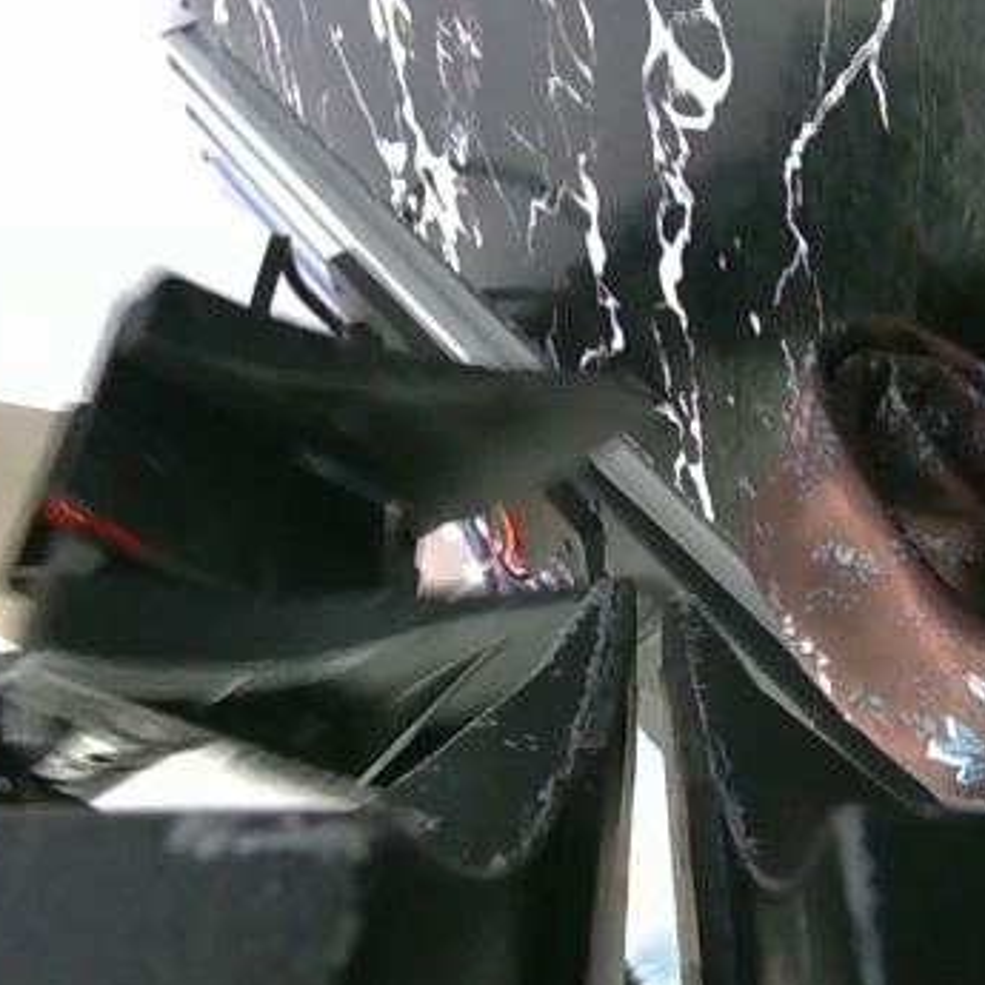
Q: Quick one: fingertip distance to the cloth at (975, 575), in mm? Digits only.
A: 50
